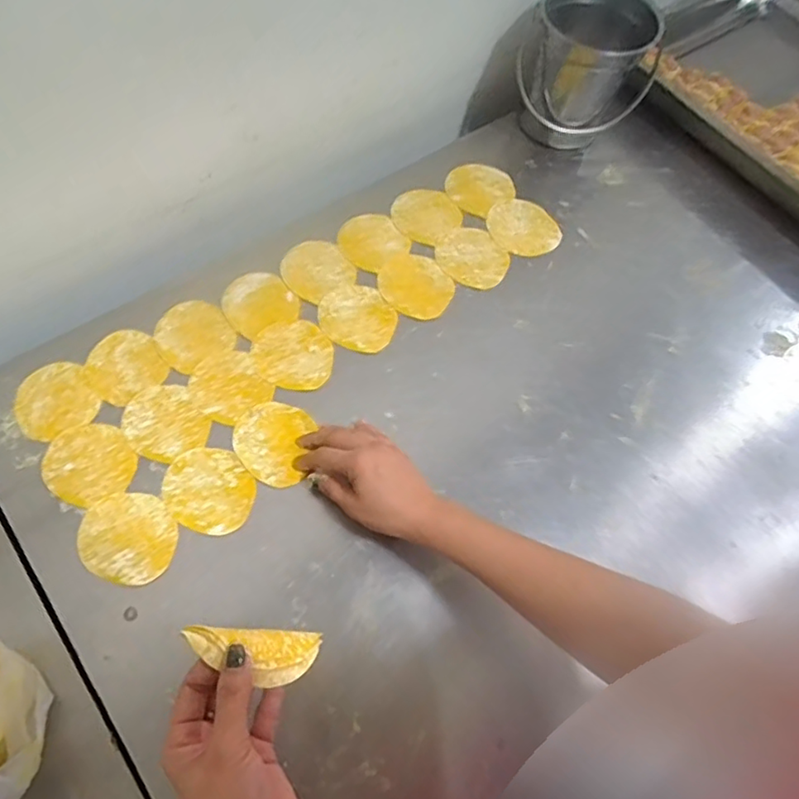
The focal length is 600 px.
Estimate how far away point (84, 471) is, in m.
0.558
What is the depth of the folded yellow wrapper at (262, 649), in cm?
36.6
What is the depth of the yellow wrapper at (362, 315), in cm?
64.4
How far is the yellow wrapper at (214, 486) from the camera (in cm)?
55.8
